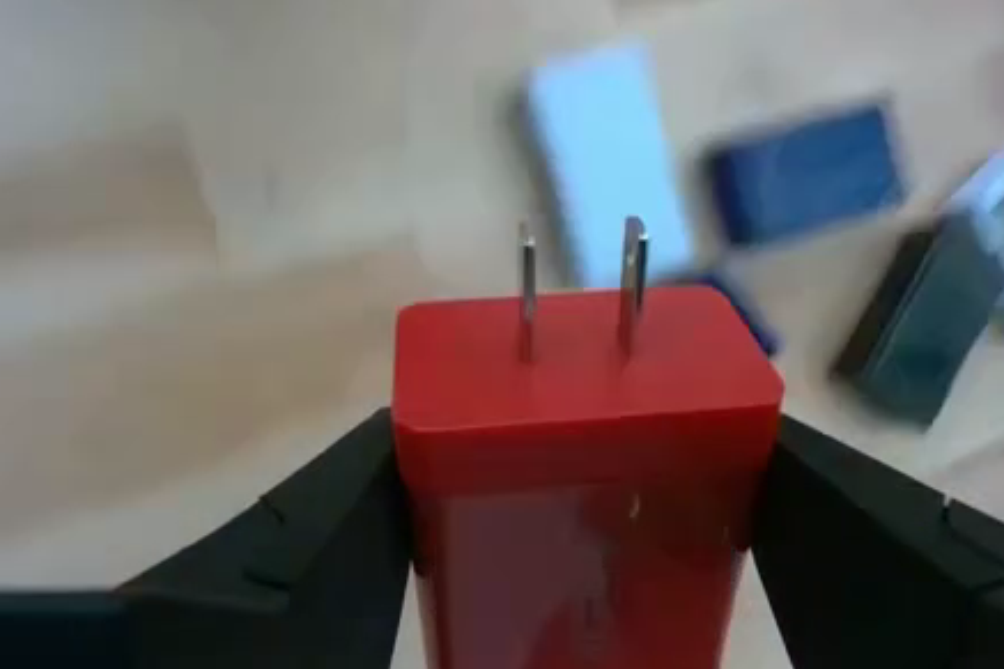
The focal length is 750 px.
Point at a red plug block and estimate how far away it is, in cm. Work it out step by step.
Pixel: (589, 401)
Opposite edges: (408, 484), (773, 438)
Span in pixels = sqrt((773 - 408)**2 + (484 - 438)**2) = 368 px
True span ~ 4.2 cm
Depth = focal length * true span / span in pixels = 750 * 4.2 / 368 = 8.6 cm
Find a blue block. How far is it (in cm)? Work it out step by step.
Pixel: (809, 173)
Opposite edges: (792, 127), (817, 229)
Span in pixels = sqrt((817 - 792)**2 + (229 - 127)**2) = 105 px
True span ~ 3.1 cm
Depth = focal length * true span / span in pixels = 750 * 3.1 / 105 = 22.1 cm
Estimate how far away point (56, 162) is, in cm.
17.5
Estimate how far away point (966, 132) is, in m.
0.262
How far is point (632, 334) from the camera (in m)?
0.089
